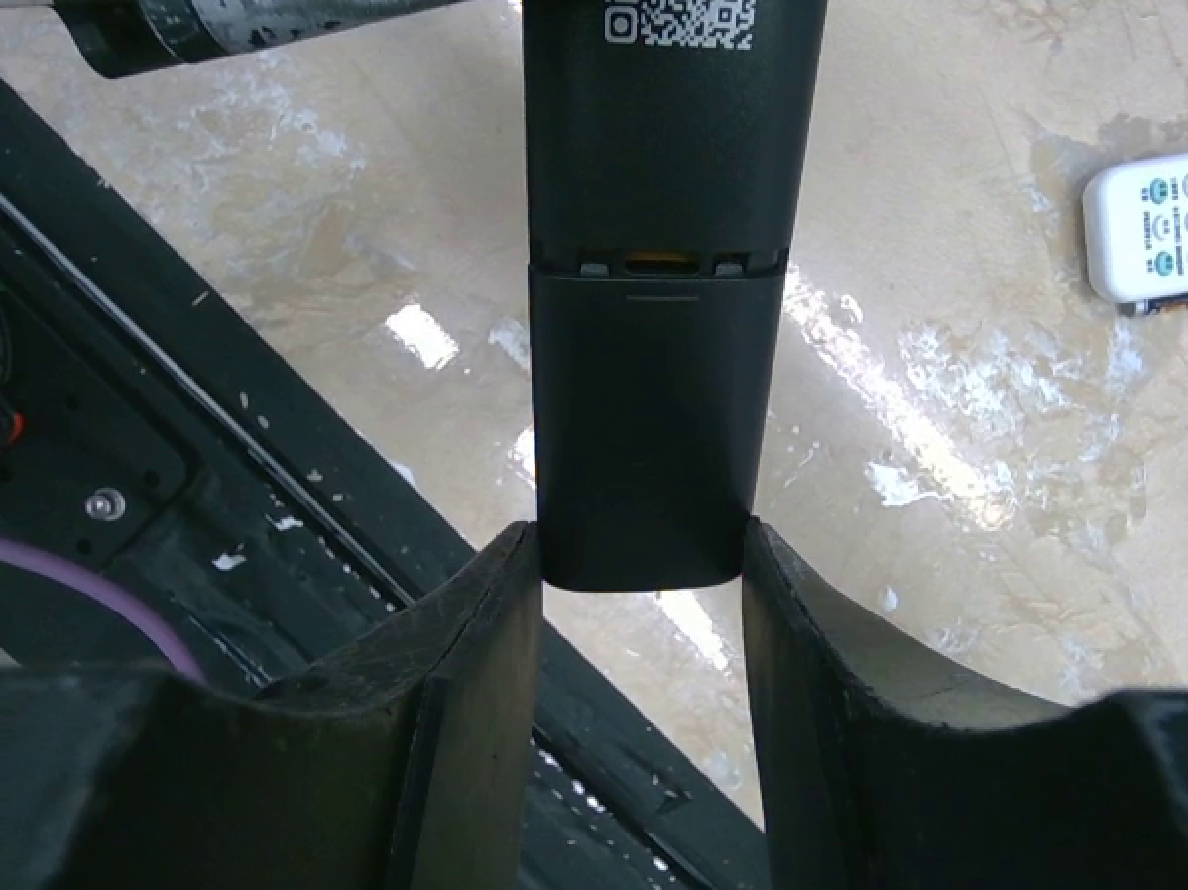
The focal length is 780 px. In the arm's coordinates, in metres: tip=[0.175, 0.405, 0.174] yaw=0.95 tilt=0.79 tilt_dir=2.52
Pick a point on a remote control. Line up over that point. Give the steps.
Remote control: at (1175, 224)
Where the gripper would land: (643, 540)
Gap right in the picture ≈ 0.186 m
Gap up in the picture ≈ 0.084 m
Picture right, in the arm's axes = (cos(yaw), sin(yaw)) = (cos(0.95), sin(0.95)) = (0.582, 0.813)
Picture up, in the arm's axes = (-sin(yaw), cos(yaw)) = (-0.813, 0.582)
Move = gap right · picture right + gap up · picture up = 0.186 · (0.582, 0.813) + 0.084 · (-0.813, 0.582) = (0.040, 0.200) m
Target = tip + move = (0.175, 0.405) + (0.040, 0.200) = (0.215, 0.605) m
Distance to move = √(0.040² + 0.200²) = 0.204 m
Lined up before the move (within 0.02 m)? 0.204 ≥ 0.02, so no
